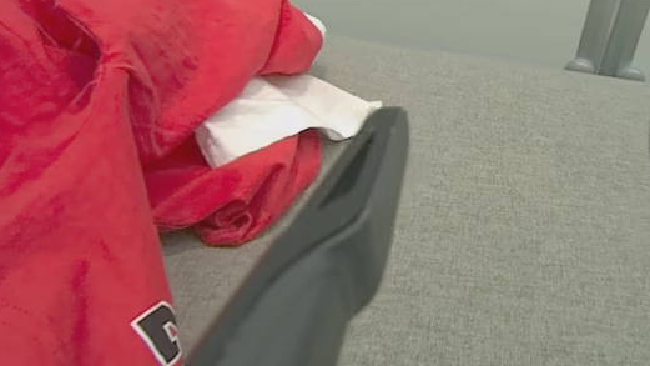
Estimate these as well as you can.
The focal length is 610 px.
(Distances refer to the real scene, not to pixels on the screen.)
The estimated distance from the spot at pixel <426, 54> to the spot at pixel <145, 264> is 290mm.
From where the picture was taken, the spot at pixel <557, 214> is about 301mm away.
The distance between the lens and the spot at pixel <426, 54> is 446mm.
Measured from the camera, the closer of the spot at pixel <46, 364> and the spot at pixel <145, 264> is the spot at pixel <46, 364>.
Taking depth into account, the spot at pixel <46, 364> and the spot at pixel <557, 214> are 220mm apart.
How much farther the spot at pixel <409, 31> is than the spot at pixel <65, 18> from the camera: 476mm.
Measured point to point, the spot at pixel <293, 119> and the spot at pixel <409, 31> are 475mm apart.
The photo places the spot at pixel <293, 119> at a depth of 316mm.
